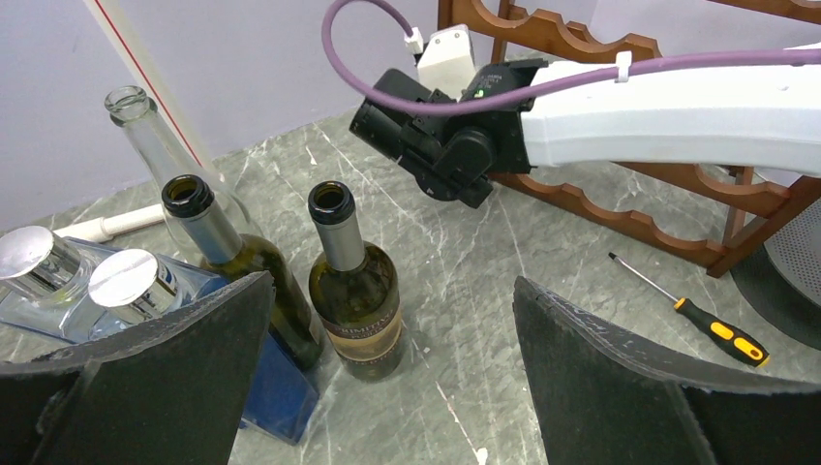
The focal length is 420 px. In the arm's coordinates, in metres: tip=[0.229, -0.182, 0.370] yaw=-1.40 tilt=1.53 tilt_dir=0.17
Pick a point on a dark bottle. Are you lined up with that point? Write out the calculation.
Dark bottle: pixel (351, 281)
Going straight down, the gripper lands at: (401, 456)
Gap right in the picture ≈ -0.038 m
Gap up in the picture ≈ 0.088 m
Picture right, in the arm's axes = (cos(yaw), sin(yaw)) = (cos(-1.40), sin(-1.40)) = (0.170, -0.985)
Picture up, in the arm's axes = (-sin(yaw), cos(yaw)) = (0.985, 0.170)
Move = gap right × picture right + gap up × picture up = -0.038 × (0.170, -0.985) + 0.088 × (0.985, 0.170) = (0.080, 0.052) m
Target = tip + move = (0.229, -0.182) + (0.080, 0.052) = (0.309, -0.130) m
Distance to move = √(0.080² + 0.052²) = 0.095 m
Lined up (within 0.02 m)? 0.095 ≥ 0.02, so no
